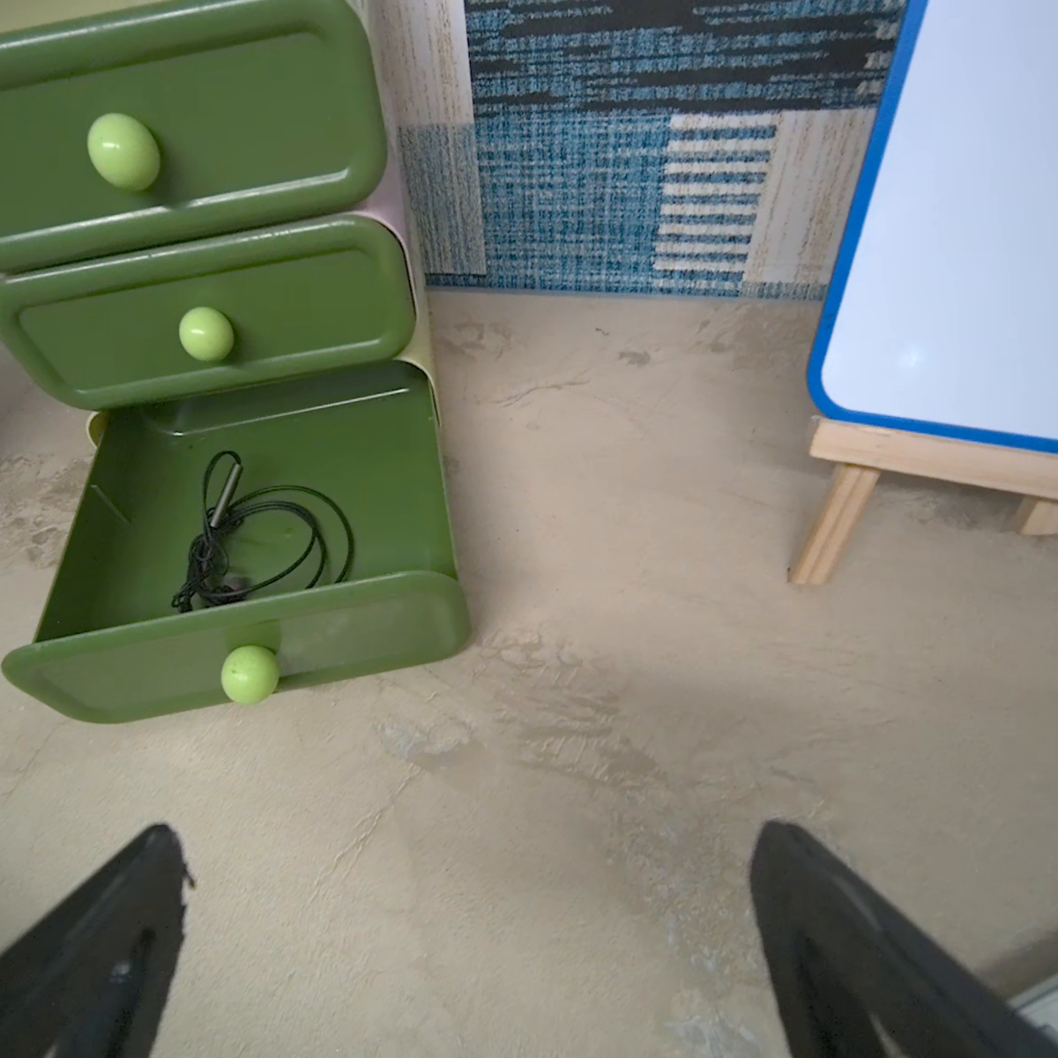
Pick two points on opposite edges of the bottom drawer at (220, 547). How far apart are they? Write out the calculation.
Actual size: about 20.7 cm
Endpoints: (55, 576), (446, 508)
Apparent size = sqrt((446 - 55)^2 + (576 - 508)^2) = 397 px
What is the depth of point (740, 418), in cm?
37.6
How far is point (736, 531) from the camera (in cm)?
32.7
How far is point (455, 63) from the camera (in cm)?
42.8
